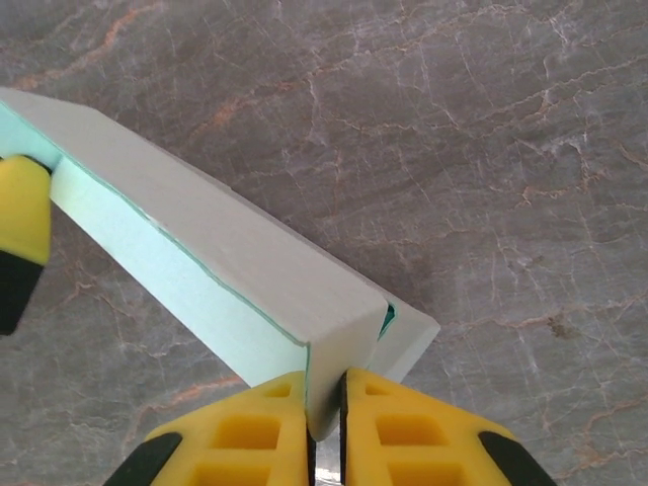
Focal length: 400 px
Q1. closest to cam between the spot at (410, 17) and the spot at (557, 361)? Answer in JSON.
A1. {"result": "spot at (557, 361)"}

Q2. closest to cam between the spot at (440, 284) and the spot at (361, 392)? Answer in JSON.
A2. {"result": "spot at (361, 392)"}

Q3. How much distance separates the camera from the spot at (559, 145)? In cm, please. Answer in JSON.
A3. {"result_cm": 21.9}

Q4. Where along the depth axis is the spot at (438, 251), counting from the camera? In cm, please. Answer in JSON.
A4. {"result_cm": 22.5}

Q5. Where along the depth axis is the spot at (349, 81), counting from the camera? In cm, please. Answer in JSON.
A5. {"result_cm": 24.7}

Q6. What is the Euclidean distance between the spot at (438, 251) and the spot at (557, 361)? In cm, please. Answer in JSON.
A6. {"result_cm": 8.4}

